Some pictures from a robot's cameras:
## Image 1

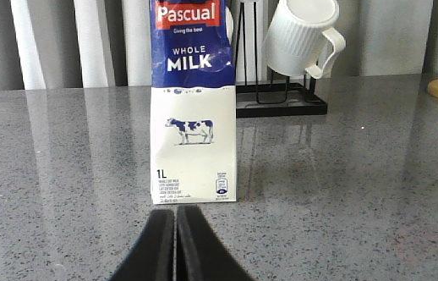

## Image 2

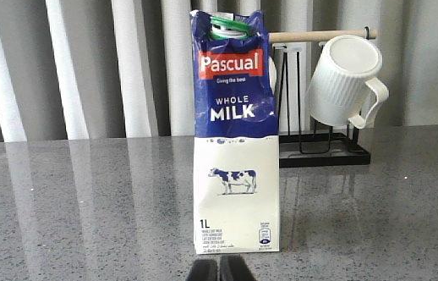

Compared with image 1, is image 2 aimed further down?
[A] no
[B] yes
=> [A]
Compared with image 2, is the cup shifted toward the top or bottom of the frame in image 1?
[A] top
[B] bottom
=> [A]
